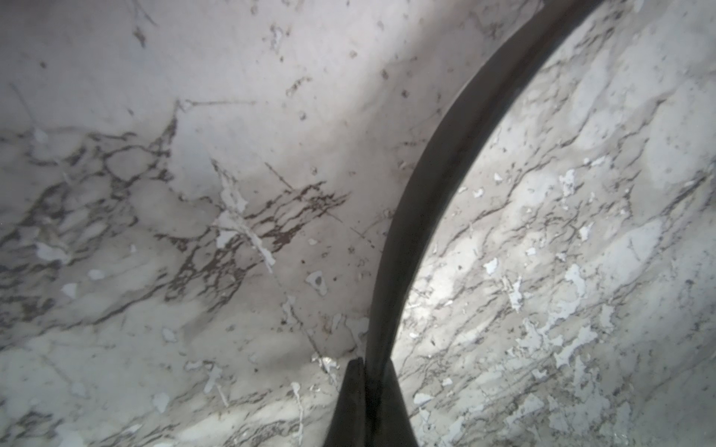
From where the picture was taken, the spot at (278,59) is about 8 centimetres away.
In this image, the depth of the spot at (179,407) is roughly 10 centimetres.
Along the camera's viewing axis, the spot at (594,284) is 13 centimetres out.
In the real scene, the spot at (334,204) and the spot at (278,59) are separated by 5 centimetres, point to point.
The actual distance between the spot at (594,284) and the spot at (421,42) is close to 14 centimetres.
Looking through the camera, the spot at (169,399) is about 9 centimetres away.
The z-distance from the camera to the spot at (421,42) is 9 centimetres.
